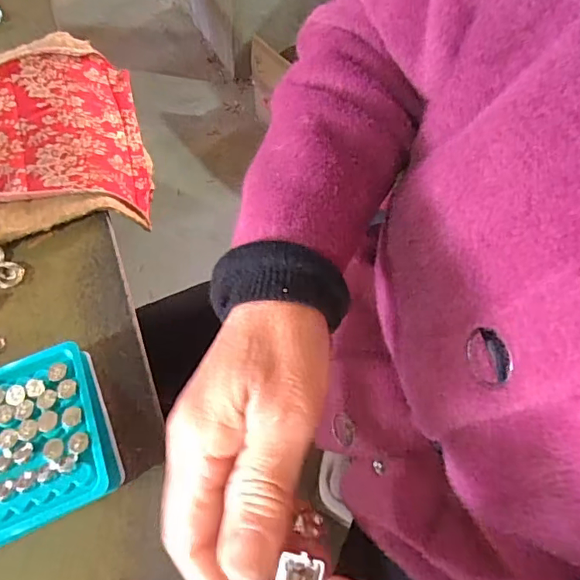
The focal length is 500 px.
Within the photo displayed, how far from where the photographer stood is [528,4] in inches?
8.06

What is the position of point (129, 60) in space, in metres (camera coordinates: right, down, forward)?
(-0.529, -0.759, 1.532)

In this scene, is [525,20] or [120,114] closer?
[525,20]

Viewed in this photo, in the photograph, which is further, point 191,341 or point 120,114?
point 191,341

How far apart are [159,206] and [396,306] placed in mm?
1006

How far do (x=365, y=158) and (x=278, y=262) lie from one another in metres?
0.091

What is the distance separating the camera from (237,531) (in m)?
0.202

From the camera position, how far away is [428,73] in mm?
277

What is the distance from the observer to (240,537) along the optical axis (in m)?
0.199

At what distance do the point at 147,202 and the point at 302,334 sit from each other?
0.319 meters

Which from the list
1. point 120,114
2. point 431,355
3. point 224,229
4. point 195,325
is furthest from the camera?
point 224,229

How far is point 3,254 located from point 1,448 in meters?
0.164

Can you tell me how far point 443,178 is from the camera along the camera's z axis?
0.256 meters

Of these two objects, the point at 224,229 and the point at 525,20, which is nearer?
the point at 525,20

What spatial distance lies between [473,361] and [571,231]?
84 millimetres

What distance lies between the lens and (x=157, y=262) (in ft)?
3.819

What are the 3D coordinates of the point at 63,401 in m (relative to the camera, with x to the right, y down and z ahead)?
(-0.139, 0.066, 0.310)

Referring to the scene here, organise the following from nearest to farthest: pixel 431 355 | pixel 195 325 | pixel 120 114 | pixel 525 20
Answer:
1. pixel 525 20
2. pixel 431 355
3. pixel 120 114
4. pixel 195 325

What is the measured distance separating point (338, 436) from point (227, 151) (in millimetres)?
1036

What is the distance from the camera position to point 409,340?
0.309 m

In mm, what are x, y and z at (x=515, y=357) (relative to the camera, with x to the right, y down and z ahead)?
(102, 29, 242)

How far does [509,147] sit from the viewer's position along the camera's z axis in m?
0.217

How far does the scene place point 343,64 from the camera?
29.2 cm
